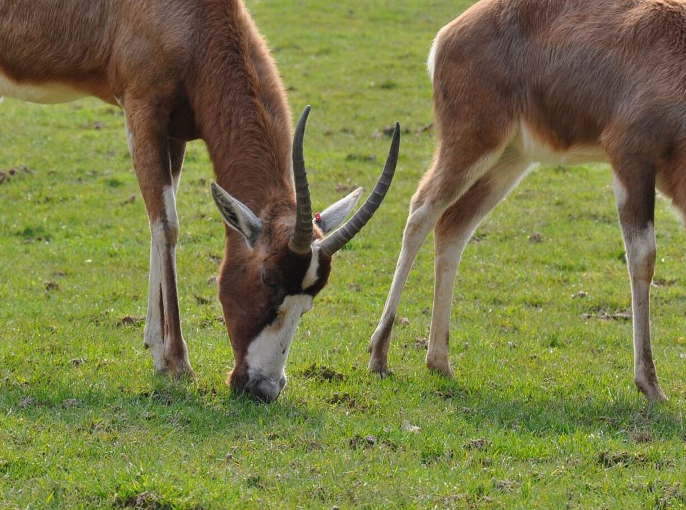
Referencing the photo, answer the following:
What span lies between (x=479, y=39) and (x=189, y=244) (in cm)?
658

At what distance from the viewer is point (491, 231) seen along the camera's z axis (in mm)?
24958

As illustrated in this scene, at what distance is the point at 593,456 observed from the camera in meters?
12.8

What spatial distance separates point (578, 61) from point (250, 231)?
128 inches

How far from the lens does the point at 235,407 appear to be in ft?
45.4

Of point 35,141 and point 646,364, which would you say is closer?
point 646,364

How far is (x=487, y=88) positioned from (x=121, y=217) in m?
8.34

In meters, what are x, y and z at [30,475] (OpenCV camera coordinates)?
(-1.51, 1.07, 11.37)

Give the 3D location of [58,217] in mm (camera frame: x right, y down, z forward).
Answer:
(-2934, -392, 24165)

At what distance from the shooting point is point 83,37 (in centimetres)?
1571

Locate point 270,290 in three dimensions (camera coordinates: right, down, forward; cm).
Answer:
(-43, 21, 1402)

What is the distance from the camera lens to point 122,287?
19.8 m

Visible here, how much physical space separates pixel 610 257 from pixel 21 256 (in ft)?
19.6

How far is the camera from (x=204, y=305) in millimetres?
19296

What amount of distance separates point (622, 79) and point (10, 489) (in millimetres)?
6547

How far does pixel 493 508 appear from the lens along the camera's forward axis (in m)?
11.2

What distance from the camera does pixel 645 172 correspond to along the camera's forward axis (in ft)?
51.4

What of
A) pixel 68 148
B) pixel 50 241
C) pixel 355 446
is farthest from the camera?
pixel 68 148

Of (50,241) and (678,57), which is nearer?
(678,57)

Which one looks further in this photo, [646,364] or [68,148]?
[68,148]

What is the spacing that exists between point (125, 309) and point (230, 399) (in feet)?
15.4

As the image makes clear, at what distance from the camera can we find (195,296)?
19610 mm

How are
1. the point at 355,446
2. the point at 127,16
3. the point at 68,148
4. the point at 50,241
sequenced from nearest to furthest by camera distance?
the point at 355,446 < the point at 127,16 < the point at 50,241 < the point at 68,148
